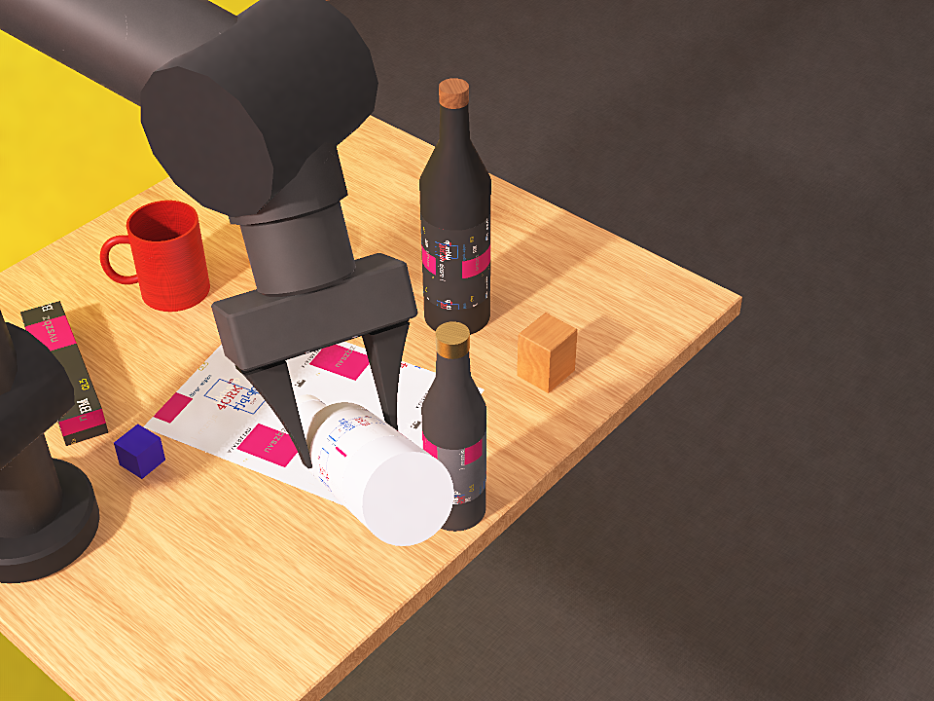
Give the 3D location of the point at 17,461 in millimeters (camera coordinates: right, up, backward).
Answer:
(-402, -100, -1198)

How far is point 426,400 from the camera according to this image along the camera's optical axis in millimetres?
1219

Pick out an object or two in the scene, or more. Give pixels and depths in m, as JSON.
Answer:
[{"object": "block", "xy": [139, 451], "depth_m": 1.338}]

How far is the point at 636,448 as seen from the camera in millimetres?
2585

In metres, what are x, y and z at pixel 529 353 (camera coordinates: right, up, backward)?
(0.067, -0.004, -1.426)

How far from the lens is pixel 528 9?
3.87m

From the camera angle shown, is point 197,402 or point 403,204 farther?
point 403,204

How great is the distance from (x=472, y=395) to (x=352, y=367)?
11.84 inches

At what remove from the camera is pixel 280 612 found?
123.2 cm

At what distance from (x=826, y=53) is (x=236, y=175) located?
3.15m

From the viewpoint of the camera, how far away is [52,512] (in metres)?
1.26

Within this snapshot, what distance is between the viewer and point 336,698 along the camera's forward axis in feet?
7.15

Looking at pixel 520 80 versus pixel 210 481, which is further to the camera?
pixel 520 80

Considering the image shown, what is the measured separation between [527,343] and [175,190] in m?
0.57

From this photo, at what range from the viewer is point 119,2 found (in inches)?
32.29

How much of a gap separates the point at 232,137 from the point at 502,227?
87.5cm

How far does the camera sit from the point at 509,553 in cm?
239.7

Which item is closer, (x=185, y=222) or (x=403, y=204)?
(x=185, y=222)
